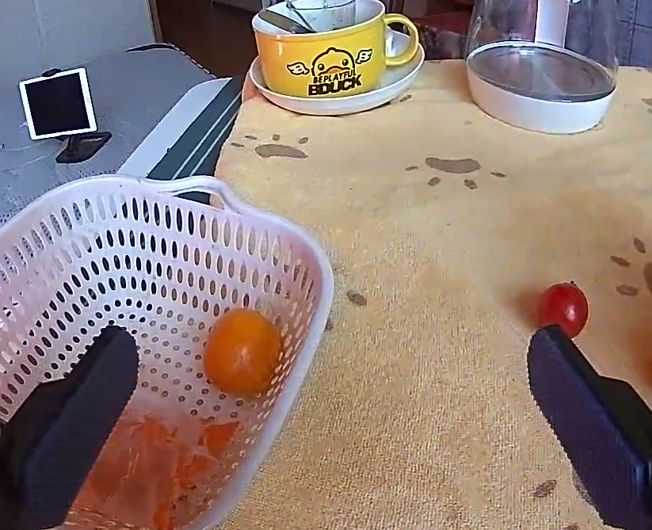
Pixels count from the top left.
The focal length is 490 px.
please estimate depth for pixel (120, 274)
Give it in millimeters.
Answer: 262
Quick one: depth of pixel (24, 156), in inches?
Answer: 48.2
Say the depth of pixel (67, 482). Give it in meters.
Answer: 0.075
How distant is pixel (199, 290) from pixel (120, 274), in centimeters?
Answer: 5.1
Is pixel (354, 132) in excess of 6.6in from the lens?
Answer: Yes
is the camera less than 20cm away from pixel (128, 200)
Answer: No
